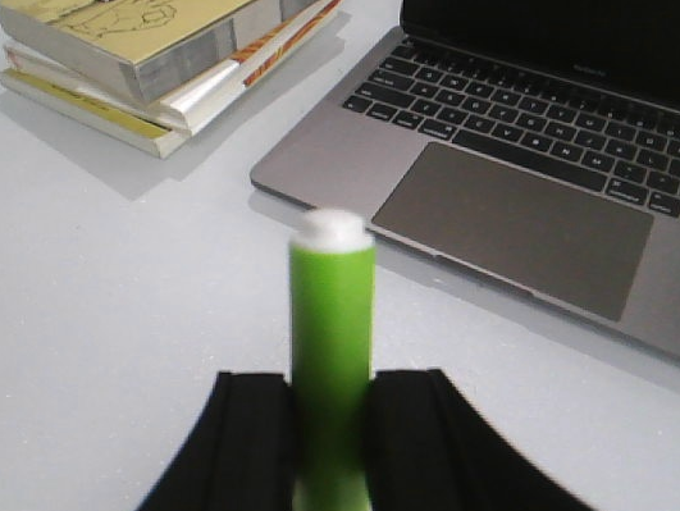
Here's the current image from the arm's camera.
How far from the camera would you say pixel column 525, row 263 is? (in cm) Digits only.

34.0

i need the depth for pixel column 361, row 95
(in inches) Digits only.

17.3

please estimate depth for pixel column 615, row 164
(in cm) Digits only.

39.5

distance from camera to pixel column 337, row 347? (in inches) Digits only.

4.1

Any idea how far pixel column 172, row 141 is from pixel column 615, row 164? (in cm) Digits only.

27.7

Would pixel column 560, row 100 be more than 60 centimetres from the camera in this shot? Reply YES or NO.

NO.

